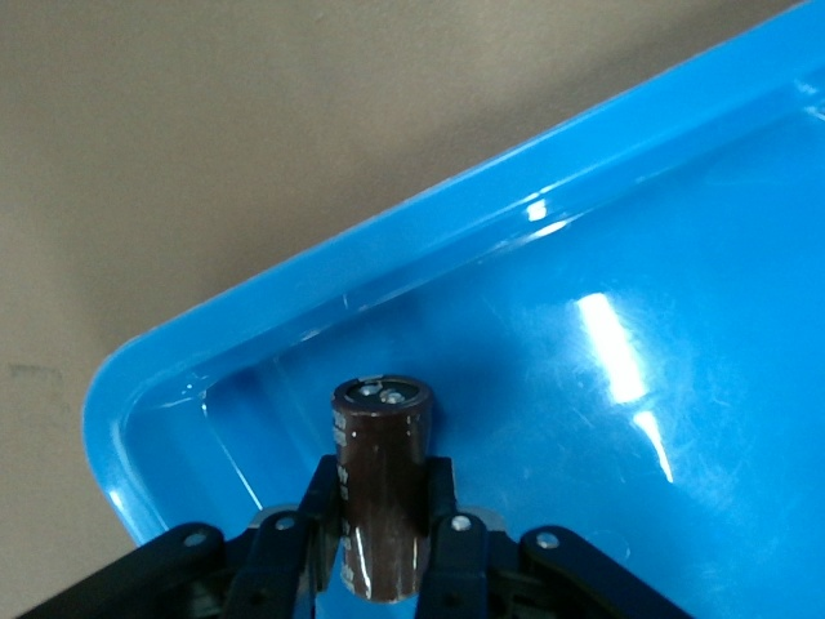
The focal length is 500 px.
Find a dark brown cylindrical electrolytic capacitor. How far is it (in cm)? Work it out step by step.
Location: (382, 413)
Edges: (340, 488), (426, 488)
Apparent size = 426 - 340 = 86 px
Real size: about 2.4 cm
Distance = focal length * real size / apparent size = 500 * 2.4 / 86 = 14.0 cm
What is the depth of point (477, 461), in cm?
16.8
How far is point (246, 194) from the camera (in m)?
0.16
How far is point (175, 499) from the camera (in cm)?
15.9
